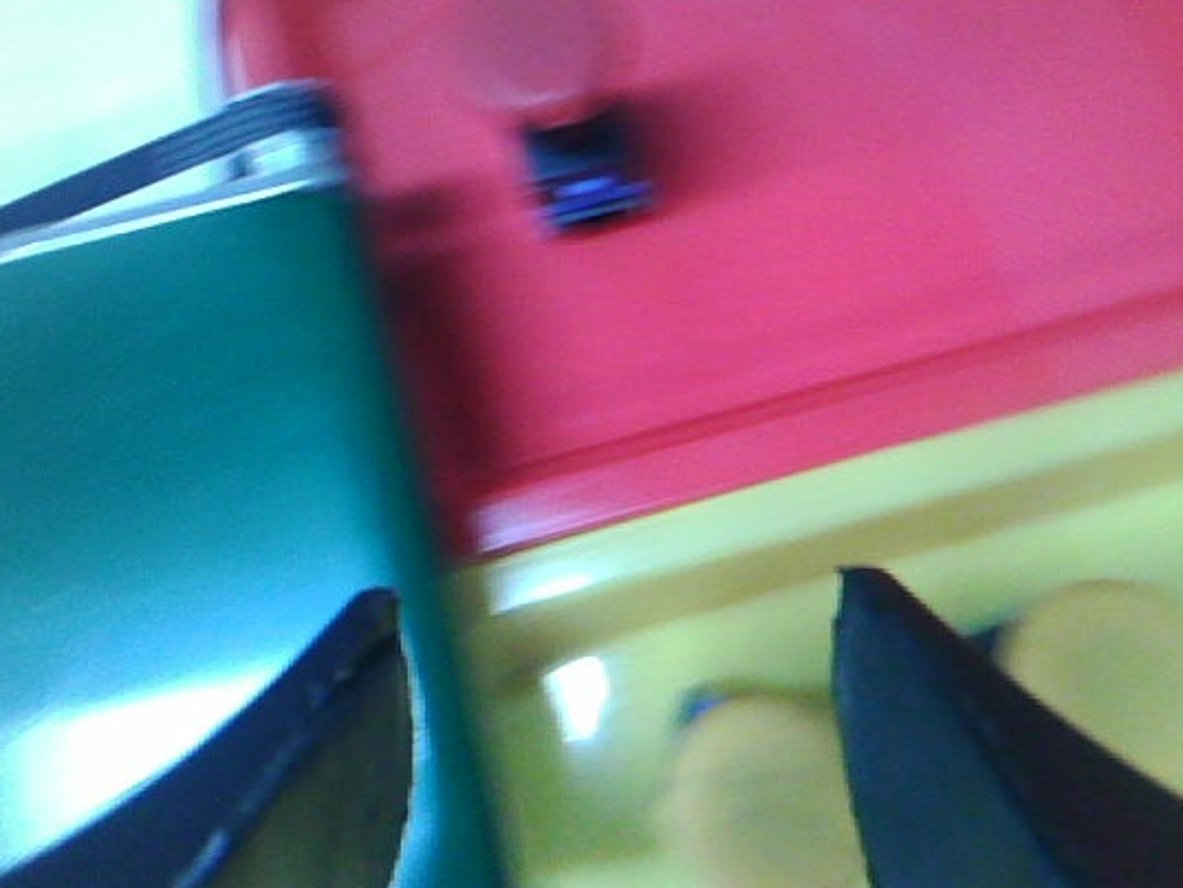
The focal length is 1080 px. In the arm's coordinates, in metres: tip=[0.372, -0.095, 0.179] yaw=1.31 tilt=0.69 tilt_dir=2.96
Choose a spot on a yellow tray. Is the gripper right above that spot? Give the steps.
Yellow tray: at (1177, 481)
Where the gripper would land: (683, 705)
Error right in the image ≈ 0.125 m
Error up in the image ≈ 0.051 m
Image right, in the arm's axes = (cos(yaw), sin(yaw)) = (cos(1.31), sin(1.31)) = (0.258, 0.966)
Image up, in the arm's axes = (-sin(yaw), cos(yaw)) = (-0.966, 0.258)
Move = error right × image right + error up × image up = 0.125 × (0.258, 0.966) + 0.051 × (-0.966, 0.258) = (-0.017, 0.134) m
New position = tip + move = (0.372, -0.095) + (-0.017, 0.134) = (0.355, 0.039) m
Distance to move = √((-0.017)² + 0.134²) = 0.135 m
Lined up (within 0.02 m)? 0.135 ≥ 0.02, so no
